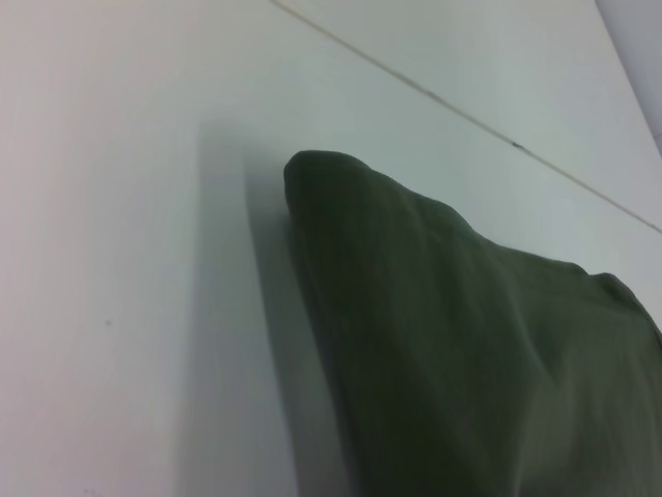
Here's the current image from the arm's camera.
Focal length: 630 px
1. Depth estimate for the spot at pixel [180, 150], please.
Looking through the camera, the spot at pixel [180, 150] is about 22.7 cm away.
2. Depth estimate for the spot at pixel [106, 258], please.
Looking through the camera, the spot at pixel [106, 258] is about 18.7 cm away.
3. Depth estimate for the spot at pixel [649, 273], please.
Looking through the camera, the spot at pixel [649, 273] is about 57.7 cm away.
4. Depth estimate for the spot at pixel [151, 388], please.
Looking through the camera, the spot at pixel [151, 388] is about 18.0 cm away.
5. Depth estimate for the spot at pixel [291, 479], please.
Looking through the camera, the spot at pixel [291, 479] is about 20.1 cm away.
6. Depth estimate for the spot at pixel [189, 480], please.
Looking through the camera, the spot at pixel [189, 480] is about 17.6 cm away.
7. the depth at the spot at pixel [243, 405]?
Measured from the camera, the spot at pixel [243, 405] is 20.0 cm away.
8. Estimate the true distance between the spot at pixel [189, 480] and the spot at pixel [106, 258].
Measured point to point, the spot at pixel [189, 480] and the spot at pixel [106, 258] are 6.8 cm apart.
